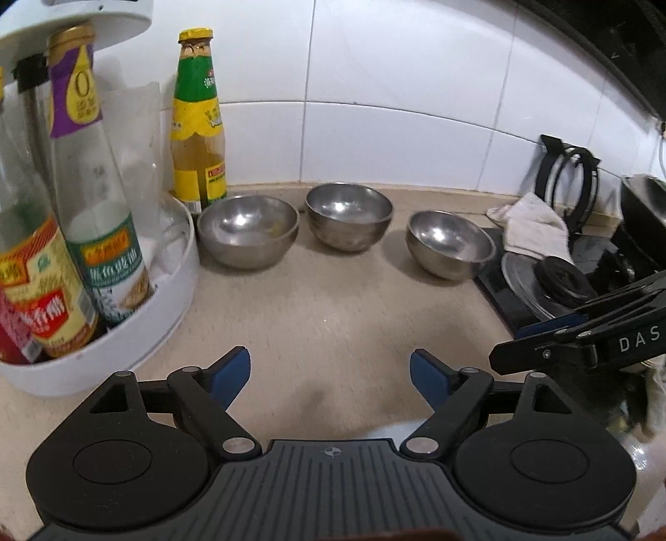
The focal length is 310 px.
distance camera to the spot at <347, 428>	22.1 cm
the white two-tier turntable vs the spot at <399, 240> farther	the spot at <399, 240>
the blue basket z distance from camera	not visible
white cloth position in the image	<533, 225>
